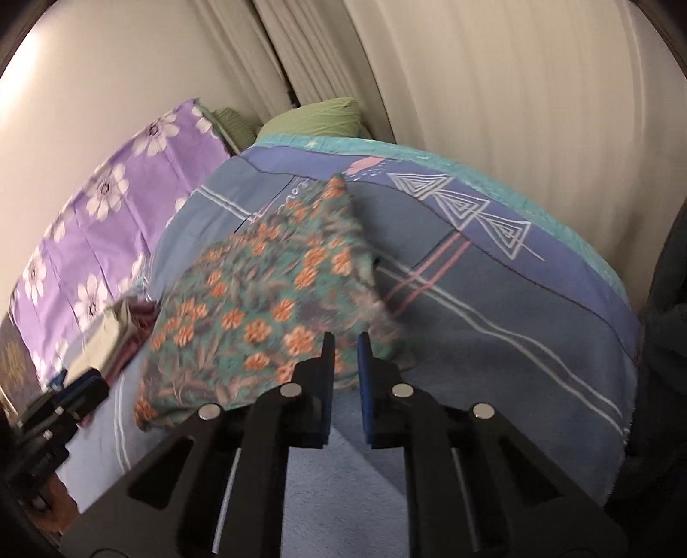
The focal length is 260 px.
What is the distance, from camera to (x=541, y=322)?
16.7cm

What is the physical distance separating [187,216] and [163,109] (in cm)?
83.1

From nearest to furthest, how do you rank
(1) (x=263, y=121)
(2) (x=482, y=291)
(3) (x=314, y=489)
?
(3) (x=314, y=489), (2) (x=482, y=291), (1) (x=263, y=121)

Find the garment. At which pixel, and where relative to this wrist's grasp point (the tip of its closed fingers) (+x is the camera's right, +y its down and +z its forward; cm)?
[258, 292], offset (-6.8, -2.1, 6.9)

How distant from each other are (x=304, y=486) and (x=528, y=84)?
0.661m

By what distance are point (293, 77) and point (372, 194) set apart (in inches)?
30.76

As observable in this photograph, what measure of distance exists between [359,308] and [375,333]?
0.020 metres

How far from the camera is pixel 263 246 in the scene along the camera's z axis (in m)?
0.245

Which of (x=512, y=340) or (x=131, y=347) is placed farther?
(x=131, y=347)

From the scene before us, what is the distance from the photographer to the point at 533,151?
0.425 metres

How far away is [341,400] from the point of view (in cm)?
14.9

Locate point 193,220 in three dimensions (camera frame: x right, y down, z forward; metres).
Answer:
(-0.346, -0.118, 0.527)

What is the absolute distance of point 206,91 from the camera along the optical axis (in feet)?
3.088

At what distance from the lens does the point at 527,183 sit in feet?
1.615

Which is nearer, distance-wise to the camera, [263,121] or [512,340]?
[512,340]

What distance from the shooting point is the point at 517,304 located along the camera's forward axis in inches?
7.14

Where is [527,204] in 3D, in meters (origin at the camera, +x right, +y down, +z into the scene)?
(0.241, -0.090, 0.279)

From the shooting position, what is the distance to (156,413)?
14.7 centimetres
